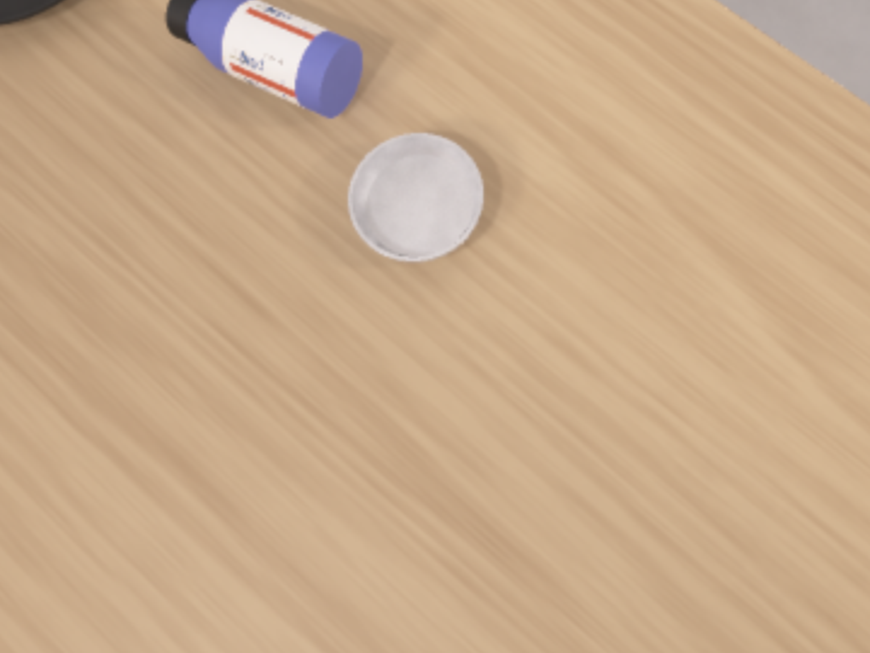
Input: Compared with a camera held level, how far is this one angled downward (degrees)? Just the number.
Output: 75
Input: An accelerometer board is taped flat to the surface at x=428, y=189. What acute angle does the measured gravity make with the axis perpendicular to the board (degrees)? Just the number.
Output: 0
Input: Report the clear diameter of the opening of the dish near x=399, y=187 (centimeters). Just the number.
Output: 6.7
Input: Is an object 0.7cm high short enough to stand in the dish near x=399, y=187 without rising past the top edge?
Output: Yep.
